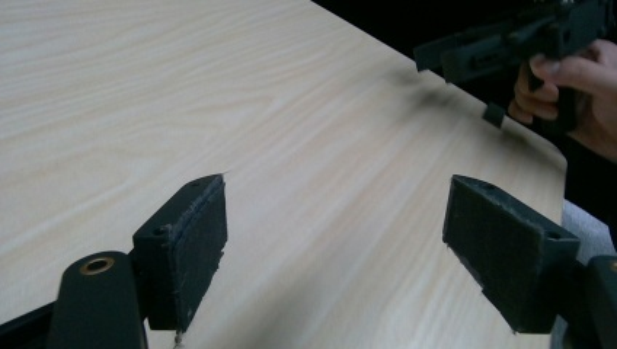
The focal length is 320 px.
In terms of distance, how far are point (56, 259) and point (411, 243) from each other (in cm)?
18.1

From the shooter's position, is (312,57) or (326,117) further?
(312,57)

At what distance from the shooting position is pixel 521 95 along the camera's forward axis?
28.4cm

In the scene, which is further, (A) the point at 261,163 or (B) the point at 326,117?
(B) the point at 326,117

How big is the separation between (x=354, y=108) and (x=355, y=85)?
0.132 ft

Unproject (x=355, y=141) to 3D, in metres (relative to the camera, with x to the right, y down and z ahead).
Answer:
(0.037, -0.026, 0.246)

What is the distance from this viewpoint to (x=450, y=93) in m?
0.349

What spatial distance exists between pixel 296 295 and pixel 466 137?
230 mm

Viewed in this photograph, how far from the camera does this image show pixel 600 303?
5.6 centimetres

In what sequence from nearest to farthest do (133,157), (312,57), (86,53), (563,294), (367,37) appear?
(563,294) < (133,157) < (86,53) < (312,57) < (367,37)

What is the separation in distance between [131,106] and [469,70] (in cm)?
23.6

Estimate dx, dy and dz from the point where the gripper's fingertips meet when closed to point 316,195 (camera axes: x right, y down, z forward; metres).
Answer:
(-0.005, 0.006, 0.086)

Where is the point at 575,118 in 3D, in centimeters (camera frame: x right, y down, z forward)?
(23.3, -4.9, 27.4)

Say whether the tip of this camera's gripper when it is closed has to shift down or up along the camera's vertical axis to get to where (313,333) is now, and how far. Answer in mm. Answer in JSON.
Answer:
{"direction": "down", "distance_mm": 65}

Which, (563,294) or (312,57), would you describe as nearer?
(563,294)

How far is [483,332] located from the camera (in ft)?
0.548

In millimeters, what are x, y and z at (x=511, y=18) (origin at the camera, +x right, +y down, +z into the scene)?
(177, -137, 274)

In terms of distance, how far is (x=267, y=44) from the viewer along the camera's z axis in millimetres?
312

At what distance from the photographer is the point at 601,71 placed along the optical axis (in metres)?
0.219

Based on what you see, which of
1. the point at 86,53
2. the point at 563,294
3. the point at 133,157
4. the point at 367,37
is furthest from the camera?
the point at 367,37

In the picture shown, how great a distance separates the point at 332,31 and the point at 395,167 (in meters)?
0.220

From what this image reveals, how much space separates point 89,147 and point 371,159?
181 mm

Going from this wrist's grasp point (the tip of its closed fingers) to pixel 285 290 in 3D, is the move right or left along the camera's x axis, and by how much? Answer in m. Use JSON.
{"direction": "left", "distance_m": 0.021}

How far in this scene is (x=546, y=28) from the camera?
0.692 ft

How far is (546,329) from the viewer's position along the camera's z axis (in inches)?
2.67

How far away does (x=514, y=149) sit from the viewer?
0.306 m

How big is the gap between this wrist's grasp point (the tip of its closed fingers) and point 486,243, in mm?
50
